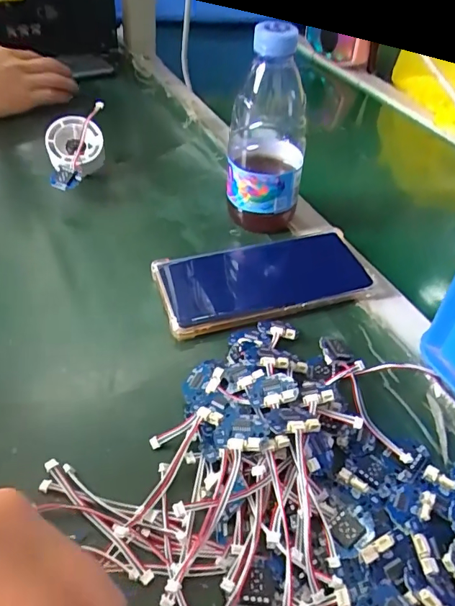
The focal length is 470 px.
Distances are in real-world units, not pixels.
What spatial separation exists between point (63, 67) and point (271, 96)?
29.6 cm

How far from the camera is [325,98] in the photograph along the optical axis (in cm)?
93.9

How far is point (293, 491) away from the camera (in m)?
0.25

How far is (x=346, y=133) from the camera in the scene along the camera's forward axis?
88.5cm

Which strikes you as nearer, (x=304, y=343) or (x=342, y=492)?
(x=342, y=492)

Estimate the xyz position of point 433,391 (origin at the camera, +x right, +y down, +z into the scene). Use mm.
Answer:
(135, 58, 308)

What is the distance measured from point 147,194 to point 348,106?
57.8 cm

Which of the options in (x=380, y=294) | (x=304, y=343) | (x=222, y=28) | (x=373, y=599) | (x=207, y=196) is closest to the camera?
(x=373, y=599)

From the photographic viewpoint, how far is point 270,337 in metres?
0.33

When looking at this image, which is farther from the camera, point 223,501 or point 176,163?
point 176,163

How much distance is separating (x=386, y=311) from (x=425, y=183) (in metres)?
0.49

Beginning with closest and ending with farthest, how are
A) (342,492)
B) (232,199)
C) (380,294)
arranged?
(342,492) → (380,294) → (232,199)

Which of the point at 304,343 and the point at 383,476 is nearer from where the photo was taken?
the point at 383,476

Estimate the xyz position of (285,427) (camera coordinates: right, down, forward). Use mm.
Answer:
(31, 67, 253)

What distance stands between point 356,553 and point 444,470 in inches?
3.26

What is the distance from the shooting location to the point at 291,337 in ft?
1.10

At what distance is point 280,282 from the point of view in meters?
0.52

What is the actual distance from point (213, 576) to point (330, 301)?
20.5 cm

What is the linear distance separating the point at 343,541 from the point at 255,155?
0.31m

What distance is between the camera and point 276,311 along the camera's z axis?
0.35 meters

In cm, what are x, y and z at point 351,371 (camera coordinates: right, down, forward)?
(8.2, 4.6, 31.1)

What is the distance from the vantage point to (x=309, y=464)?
25.9 cm

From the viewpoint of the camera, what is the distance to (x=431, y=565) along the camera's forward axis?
0.738 ft
